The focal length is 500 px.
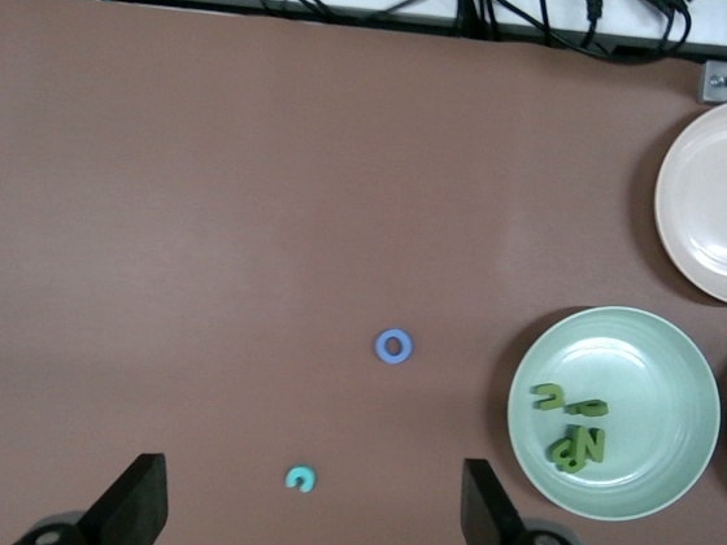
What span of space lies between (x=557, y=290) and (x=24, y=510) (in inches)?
21.95

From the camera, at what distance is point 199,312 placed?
1.572ft

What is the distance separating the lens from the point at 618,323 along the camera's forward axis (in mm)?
479

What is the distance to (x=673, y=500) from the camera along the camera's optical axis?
0.460 m

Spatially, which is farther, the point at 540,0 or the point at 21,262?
the point at 540,0

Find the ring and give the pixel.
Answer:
(394, 347)

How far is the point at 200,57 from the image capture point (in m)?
0.494

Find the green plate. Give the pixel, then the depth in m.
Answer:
[667, 366], 0.483 m

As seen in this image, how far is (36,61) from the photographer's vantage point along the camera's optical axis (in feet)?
1.595

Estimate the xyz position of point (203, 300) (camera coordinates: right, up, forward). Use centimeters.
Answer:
(-15.5, -2.7, 48.0)

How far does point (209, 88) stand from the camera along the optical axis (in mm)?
492

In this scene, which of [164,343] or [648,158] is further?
[648,158]

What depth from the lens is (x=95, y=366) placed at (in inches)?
18.56

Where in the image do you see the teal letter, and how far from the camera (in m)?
(303, 479), 0.472 m

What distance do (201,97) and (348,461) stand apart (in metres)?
0.381

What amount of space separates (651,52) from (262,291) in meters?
0.452

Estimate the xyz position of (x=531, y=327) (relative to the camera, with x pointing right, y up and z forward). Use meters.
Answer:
(0.163, -0.054, 0.492)

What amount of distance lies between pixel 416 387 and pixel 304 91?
308 millimetres

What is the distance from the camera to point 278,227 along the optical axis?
19.19 inches
